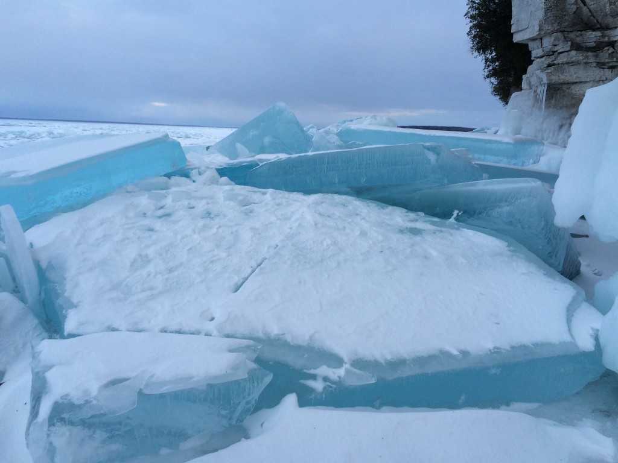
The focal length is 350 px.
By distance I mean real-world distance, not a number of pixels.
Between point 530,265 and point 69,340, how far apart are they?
186 cm

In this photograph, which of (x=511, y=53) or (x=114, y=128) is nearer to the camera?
(x=511, y=53)

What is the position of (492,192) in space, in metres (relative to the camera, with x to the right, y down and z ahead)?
(1.06, -0.23, 2.05)

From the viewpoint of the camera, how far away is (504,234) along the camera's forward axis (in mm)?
2002

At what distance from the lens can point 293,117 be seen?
3.90 m

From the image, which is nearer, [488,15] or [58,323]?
[58,323]

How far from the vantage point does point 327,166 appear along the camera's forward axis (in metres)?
2.48

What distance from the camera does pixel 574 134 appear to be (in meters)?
1.39

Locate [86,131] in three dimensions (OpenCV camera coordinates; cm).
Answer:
(-709, -318, 1130)

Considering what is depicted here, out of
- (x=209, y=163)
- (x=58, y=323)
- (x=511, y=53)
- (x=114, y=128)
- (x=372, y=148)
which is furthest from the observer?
(x=114, y=128)

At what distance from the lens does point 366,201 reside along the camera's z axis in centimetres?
229

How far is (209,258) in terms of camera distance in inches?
58.6

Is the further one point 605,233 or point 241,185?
point 241,185

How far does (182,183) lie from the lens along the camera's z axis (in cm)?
254

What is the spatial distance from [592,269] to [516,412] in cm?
150

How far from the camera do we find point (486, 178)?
10.0 ft

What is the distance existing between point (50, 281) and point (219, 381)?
3.17ft

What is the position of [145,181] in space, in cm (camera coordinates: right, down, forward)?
(-111, -34, 240)

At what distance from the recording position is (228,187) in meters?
2.36

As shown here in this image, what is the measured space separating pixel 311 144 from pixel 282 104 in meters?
0.61

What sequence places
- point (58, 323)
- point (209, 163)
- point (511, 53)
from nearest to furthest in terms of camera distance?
point (58, 323) → point (209, 163) → point (511, 53)

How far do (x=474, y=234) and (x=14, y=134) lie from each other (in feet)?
33.3

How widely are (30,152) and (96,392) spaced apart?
249cm
